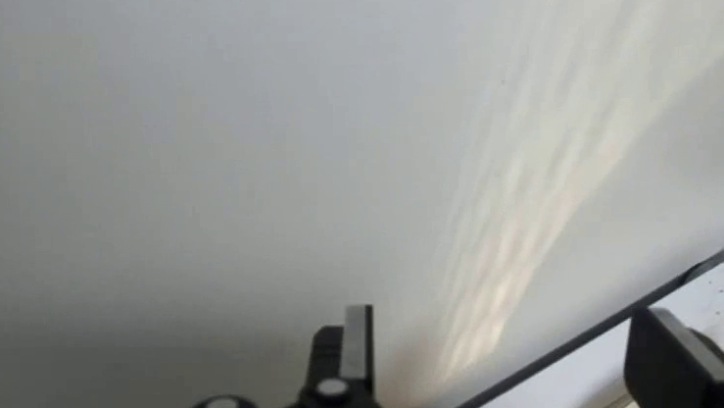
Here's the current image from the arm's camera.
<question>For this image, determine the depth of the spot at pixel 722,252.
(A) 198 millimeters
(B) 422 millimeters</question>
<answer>B</answer>
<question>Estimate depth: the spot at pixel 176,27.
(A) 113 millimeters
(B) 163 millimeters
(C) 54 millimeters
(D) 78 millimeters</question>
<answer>B</answer>
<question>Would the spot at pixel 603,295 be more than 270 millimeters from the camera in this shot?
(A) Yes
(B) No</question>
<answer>A</answer>
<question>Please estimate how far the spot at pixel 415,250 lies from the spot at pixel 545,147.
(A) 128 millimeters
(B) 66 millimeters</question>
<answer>B</answer>
